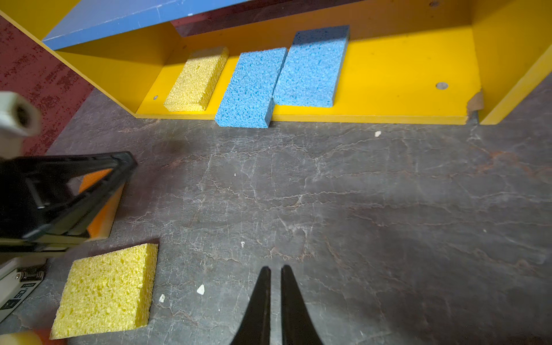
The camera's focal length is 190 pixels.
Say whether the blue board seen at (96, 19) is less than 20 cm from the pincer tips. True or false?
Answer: False.
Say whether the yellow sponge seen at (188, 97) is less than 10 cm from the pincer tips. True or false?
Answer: False.
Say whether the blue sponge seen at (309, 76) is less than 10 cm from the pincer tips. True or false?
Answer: False.
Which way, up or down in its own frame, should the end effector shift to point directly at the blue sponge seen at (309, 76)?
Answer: Up.
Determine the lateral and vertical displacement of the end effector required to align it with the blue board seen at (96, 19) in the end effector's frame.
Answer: Left by 18.8 cm and up by 12.9 cm.
